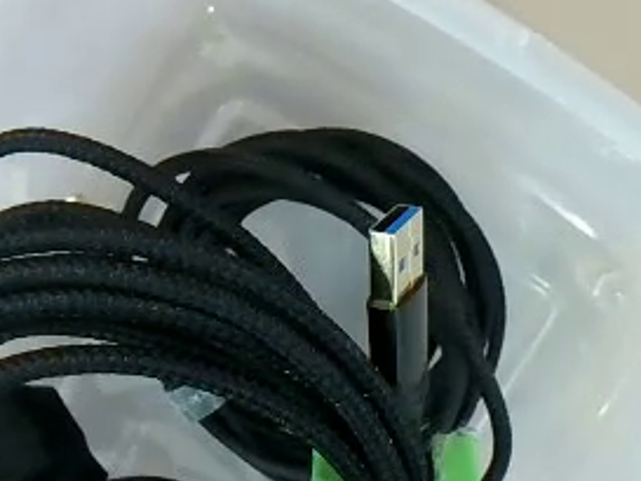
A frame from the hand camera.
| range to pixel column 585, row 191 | 24.3 cm |
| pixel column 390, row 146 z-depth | 21.1 cm |
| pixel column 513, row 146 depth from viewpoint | 23.4 cm |
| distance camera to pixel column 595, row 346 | 26.1 cm |
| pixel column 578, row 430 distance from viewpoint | 27.3 cm |
